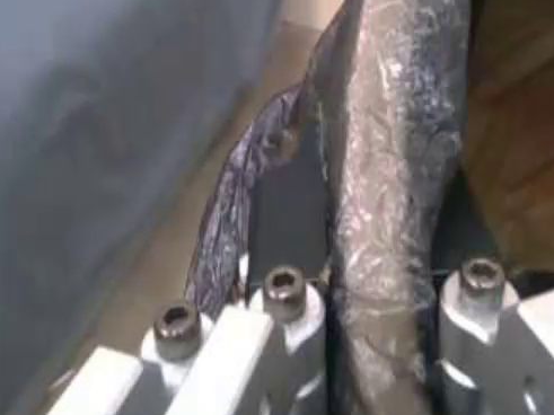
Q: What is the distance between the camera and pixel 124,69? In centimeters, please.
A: Along the camera's viewing axis, pixel 124,69 is 46.3 centimeters out.
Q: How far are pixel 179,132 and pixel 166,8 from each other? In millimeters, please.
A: The straight-line distance between pixel 179,132 and pixel 166,8 is 109 millimeters.
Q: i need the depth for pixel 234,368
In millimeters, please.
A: The camera is separated from pixel 234,368 by 83 millimeters.
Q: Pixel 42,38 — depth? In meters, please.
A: The distance between the lens and pixel 42,38 is 0.416 meters.
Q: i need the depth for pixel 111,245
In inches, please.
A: The camera is separated from pixel 111,245 by 19.8 inches.
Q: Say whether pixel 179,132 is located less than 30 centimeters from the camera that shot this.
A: No.
